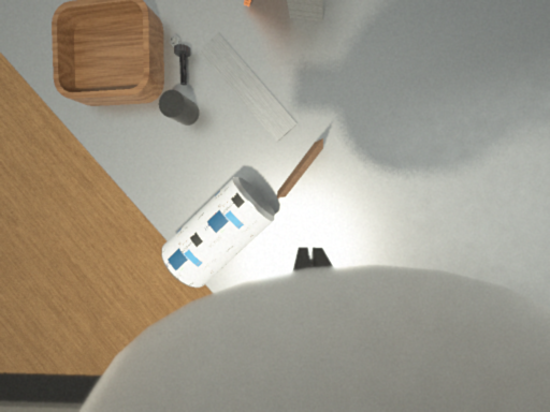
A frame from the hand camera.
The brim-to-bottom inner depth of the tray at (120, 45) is 2.5 cm.
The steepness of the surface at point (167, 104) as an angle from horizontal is 0°.
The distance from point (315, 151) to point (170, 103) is 17.3 cm.
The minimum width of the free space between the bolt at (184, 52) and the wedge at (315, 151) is 16.8 cm.
